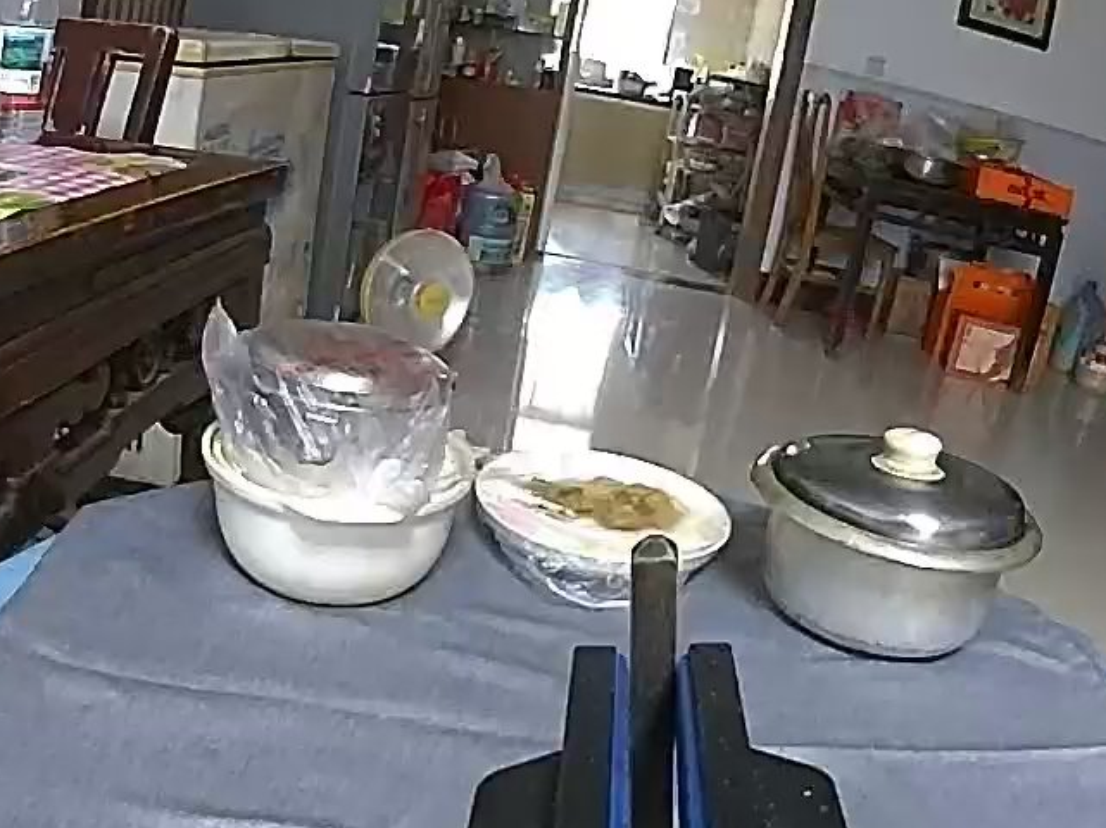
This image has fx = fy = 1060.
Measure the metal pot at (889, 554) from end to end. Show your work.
True span: about 20.2 cm
Edge pixels: (762, 558), (1039, 530)
Span in pixels = sqrt((1039 - 762)^2 + (558 - 530)^2) = 278 px
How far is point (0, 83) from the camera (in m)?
0.92
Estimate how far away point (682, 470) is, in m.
2.69
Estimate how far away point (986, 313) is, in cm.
429.9
